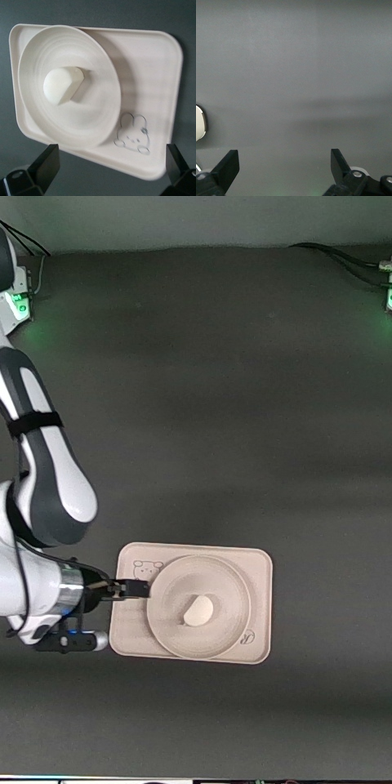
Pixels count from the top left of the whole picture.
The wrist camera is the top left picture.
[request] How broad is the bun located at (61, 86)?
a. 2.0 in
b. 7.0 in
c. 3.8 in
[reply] a.
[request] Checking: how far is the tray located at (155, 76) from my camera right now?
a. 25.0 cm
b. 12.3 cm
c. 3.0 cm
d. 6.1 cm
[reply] a.
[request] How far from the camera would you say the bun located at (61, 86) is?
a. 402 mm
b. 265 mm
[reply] b.
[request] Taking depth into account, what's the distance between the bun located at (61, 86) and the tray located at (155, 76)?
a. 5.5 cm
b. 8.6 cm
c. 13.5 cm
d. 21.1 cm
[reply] c.
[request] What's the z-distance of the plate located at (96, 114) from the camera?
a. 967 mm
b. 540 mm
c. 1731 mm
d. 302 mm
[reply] d.
